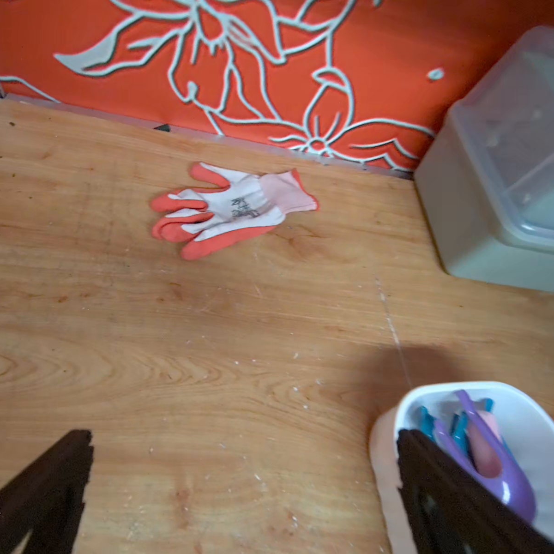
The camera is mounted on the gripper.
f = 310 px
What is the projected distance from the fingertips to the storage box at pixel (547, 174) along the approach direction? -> roughly 249 millimeters
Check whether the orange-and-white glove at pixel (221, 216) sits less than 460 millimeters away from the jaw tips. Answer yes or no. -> yes
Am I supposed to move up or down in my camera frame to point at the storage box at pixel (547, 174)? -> up
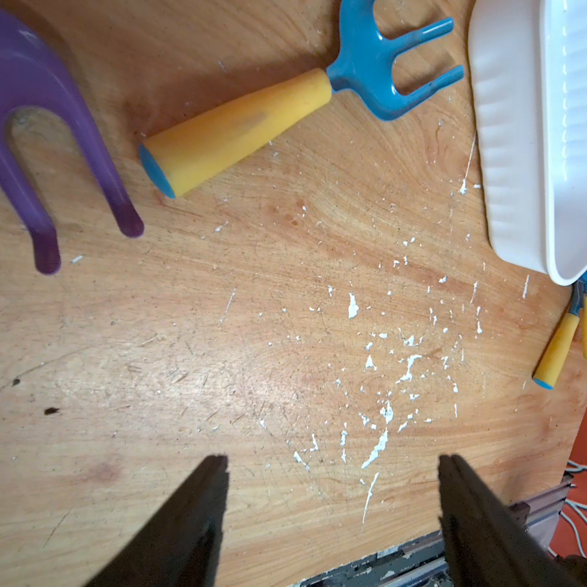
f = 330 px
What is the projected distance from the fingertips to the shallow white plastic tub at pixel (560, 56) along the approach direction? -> roughly 313 millimeters
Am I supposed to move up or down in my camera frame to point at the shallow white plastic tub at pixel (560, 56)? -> up
